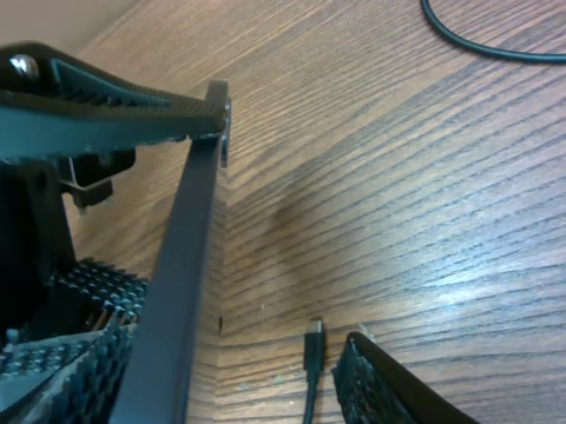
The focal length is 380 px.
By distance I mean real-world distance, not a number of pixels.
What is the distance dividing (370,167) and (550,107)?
0.305 feet

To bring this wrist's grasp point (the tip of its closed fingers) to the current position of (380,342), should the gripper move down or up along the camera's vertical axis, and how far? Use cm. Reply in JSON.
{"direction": "down", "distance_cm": 3.5}

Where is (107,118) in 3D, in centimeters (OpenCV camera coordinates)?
(-4.6, -2.5, 9.6)

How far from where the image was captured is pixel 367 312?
0.216 meters

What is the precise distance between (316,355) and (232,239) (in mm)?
96

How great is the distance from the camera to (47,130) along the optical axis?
0.090m

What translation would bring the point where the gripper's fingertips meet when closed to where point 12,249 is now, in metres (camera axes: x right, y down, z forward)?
(-0.093, -0.020, 0.041)

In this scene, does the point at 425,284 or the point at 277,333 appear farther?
the point at 277,333

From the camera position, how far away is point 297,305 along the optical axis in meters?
0.233

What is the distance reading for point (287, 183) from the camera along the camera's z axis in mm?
262

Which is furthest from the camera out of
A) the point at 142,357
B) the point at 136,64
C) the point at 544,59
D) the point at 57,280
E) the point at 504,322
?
the point at 136,64

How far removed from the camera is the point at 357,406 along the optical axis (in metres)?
0.087

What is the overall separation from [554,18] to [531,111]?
0.057 metres

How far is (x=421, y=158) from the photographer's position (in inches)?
9.07

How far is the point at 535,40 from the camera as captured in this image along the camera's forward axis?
22.4 cm

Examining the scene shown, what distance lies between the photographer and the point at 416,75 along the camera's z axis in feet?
0.811

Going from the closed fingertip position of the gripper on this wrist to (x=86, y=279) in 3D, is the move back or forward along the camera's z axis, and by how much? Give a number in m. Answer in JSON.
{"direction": "forward", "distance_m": 0.072}

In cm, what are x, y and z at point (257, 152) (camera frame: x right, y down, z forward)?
(-1.9, -4.4, 28.1)

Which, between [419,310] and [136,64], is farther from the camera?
[136,64]

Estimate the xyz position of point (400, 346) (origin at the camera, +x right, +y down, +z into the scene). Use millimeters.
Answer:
(60, 70, 204)

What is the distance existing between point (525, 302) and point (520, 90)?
113mm

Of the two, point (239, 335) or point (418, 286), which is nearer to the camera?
point (418, 286)

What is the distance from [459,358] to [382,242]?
0.224 ft

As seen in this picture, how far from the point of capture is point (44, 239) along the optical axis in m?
0.149

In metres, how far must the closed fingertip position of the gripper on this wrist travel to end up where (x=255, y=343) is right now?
0.150

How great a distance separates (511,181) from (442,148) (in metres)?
0.038

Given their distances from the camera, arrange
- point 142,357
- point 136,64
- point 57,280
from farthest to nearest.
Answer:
point 136,64
point 57,280
point 142,357
